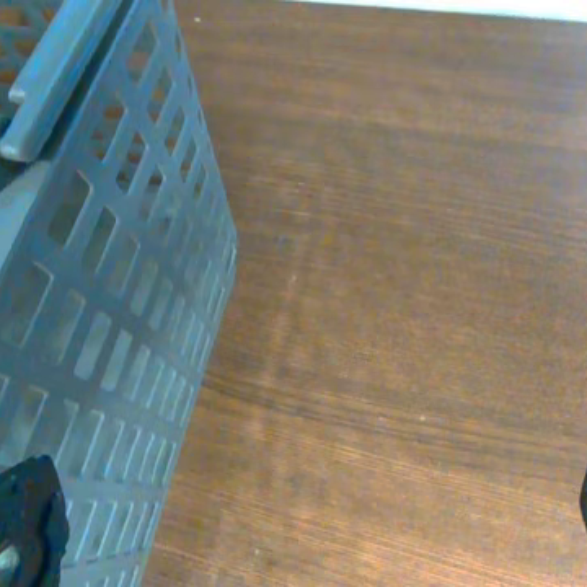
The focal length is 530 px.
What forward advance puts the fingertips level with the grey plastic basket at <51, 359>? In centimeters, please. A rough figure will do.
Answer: 9 centimeters
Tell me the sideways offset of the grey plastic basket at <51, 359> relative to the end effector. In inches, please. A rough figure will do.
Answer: left: 4 inches
